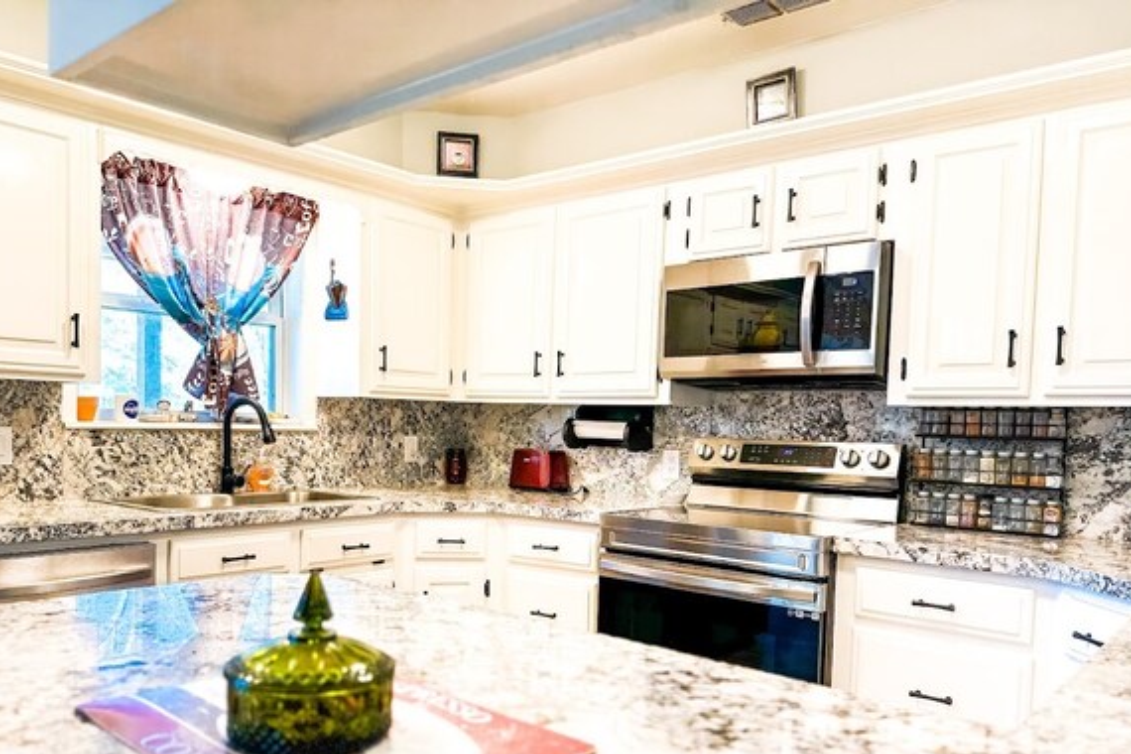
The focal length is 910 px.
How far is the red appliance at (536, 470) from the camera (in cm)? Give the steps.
Edge pixels: (508, 471), (570, 471)
Real span ≈ 27.3 cm
Apparent span = 570 - 508 = 62 px
Depth = focal length · real span / apparent span = 910 · 27.3 / 62 = 400.7 cm
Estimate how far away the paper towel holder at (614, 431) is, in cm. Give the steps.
Edge pixels: (563, 427), (654, 429)
Real span ≈ 38.6 cm
Apparent span = √((654 - 563)² + (429 - 427)²) = 91 px
Depth = focal length · real span / apparent span = 910 · 38.6 / 91 = 386.0 cm
